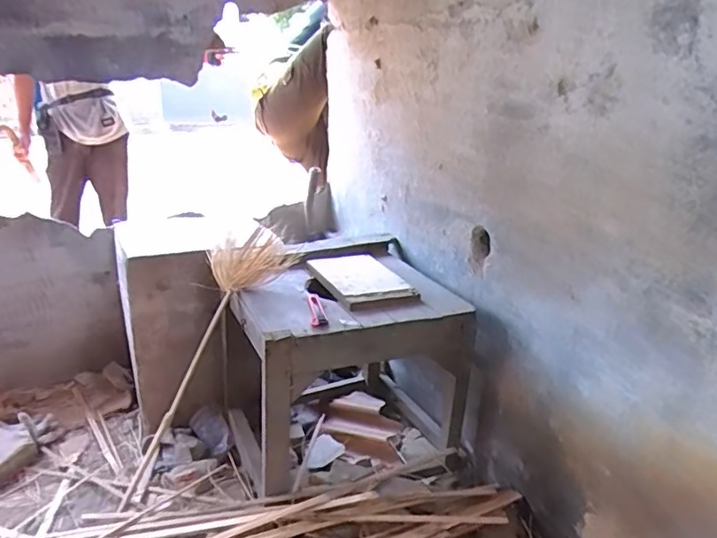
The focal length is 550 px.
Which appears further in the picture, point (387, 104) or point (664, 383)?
point (387, 104)

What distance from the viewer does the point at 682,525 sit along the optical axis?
2.715 feet

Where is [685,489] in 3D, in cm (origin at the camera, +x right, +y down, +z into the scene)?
(48.3, 32.6, 81.2)

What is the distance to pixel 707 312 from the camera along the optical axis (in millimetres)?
729

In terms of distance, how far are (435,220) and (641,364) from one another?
56.5 centimetres

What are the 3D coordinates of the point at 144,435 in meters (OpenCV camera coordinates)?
(-0.550, 0.429, 1.416)

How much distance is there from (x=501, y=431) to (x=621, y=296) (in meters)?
0.467

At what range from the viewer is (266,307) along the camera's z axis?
1.131 metres

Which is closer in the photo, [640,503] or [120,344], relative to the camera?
[640,503]

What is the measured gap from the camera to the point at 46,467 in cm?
134.1

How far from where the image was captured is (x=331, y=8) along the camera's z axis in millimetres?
1451

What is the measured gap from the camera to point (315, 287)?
1.227 meters

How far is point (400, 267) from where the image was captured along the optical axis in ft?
4.534

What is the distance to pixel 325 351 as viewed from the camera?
1.001 metres

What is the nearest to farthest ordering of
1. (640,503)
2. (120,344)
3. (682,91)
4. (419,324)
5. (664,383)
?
(682,91)
(664,383)
(640,503)
(419,324)
(120,344)

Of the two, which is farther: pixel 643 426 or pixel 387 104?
pixel 387 104

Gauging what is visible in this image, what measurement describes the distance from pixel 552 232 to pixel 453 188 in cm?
27.6

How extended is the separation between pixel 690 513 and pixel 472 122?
763mm

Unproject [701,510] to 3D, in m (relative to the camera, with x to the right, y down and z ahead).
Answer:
(0.496, 0.349, 0.795)

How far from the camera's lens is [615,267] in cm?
84.7

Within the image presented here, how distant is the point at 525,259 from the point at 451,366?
26.8 cm

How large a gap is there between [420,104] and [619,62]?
52.5 centimetres

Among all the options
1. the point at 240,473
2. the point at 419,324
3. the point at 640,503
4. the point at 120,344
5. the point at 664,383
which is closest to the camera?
the point at 664,383
